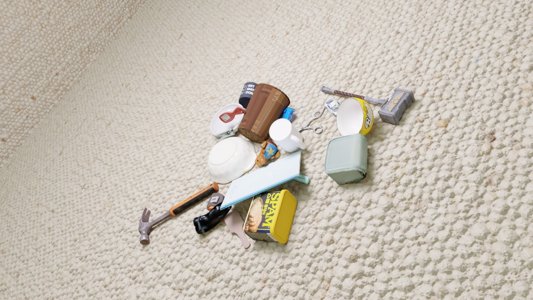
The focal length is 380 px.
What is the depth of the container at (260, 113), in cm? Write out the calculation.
Opposite edges: (276, 87), (250, 140)
True size across the view: about 20.0 cm
Size in pixels = sqrt((276 - 250)^2 + (140 - 87)^2) = 59 px
Depth = focal length * true size / size in pixels = 380 * 20.0 / 59 = 128.8 cm
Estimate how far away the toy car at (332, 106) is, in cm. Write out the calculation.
Opposite edges: (325, 102), (337, 112)
True size across the view: about 5.0 cm
Size in pixels = sqrt((337 - 325)^2 + (112 - 102)^2) = 16 px
Depth = focal length * true size / size in pixels = 380 * 5.0 / 16 = 118.8 cm
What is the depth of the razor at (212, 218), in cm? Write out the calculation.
Opposite edges: (195, 228), (231, 207)
True size across the view: about 12.7 cm
Size in pixels = sqrt((231 - 195)^2 + (228 - 207)^2) = 42 px
Depth = focal length * true size / size in pixels = 380 * 12.7 / 42 = 114.9 cm
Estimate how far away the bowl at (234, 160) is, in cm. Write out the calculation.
Opposite edges: (207, 157), (256, 157)
True size across the view: about 16.4 cm
Size in pixels = 256 - 207 = 49 px
Depth = focal length * true size / size in pixels = 380 * 16.4 / 49 = 127.2 cm
